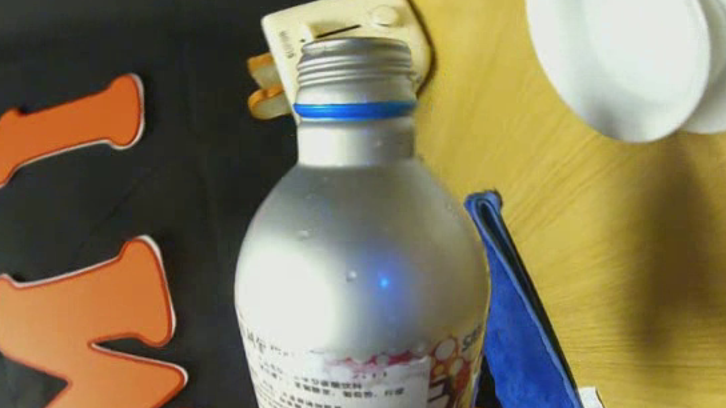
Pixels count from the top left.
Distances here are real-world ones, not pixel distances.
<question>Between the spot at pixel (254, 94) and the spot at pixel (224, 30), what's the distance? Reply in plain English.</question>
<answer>It's about 133 millimeters.</answer>
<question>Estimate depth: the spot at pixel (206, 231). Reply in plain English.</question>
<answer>531 millimeters, roughly.</answer>
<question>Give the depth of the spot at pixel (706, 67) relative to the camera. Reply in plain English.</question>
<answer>It's about 96 millimeters away.</answer>
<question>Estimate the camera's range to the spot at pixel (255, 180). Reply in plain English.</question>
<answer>Its depth is about 544 millimeters.</answer>
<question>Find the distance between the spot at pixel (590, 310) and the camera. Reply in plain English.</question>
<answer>Roughly 277 millimeters.</answer>
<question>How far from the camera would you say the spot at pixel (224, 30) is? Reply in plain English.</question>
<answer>I'd estimate 527 millimeters.</answer>
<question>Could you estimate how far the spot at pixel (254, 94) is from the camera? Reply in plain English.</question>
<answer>Close to 507 millimeters.</answer>
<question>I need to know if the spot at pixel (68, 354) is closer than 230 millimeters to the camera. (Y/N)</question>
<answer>N</answer>
